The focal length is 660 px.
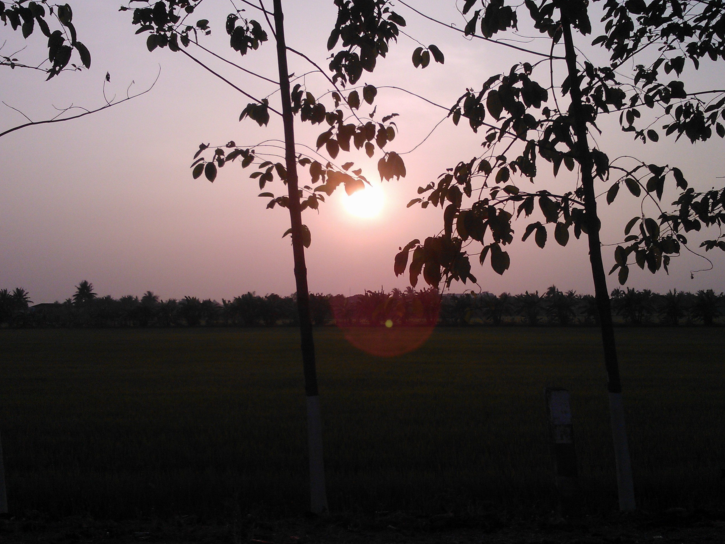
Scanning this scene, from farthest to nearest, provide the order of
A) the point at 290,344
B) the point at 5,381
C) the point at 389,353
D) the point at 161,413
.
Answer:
1. the point at 290,344
2. the point at 389,353
3. the point at 5,381
4. the point at 161,413

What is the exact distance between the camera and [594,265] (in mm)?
6076

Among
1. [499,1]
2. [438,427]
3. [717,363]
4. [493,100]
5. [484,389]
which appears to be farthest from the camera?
[717,363]

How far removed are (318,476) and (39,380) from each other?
21177 mm

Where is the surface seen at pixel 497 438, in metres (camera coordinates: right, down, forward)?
(2.33, 2.88, 11.45)

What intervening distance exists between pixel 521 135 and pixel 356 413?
37.7 ft

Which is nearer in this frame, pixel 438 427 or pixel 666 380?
pixel 438 427

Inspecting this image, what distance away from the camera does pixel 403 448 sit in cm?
1054

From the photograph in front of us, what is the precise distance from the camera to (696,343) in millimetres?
45902

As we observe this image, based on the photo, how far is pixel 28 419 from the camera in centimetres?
1440

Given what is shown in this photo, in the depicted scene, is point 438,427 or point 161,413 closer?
point 438,427

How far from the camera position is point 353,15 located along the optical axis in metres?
4.41

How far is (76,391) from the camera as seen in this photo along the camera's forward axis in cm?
2014

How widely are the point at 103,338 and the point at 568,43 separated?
201ft

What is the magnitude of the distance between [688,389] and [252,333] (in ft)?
186

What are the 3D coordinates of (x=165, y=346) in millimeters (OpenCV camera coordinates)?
(-13943, 5233, 47259)

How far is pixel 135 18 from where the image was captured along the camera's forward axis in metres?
5.75

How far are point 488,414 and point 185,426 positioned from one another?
644 cm

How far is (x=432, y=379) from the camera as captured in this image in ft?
75.7

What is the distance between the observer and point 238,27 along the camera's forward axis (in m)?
5.86

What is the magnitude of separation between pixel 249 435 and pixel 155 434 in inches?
69.6

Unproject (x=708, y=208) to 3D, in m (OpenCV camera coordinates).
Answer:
(2.79, -0.51, 5.26)
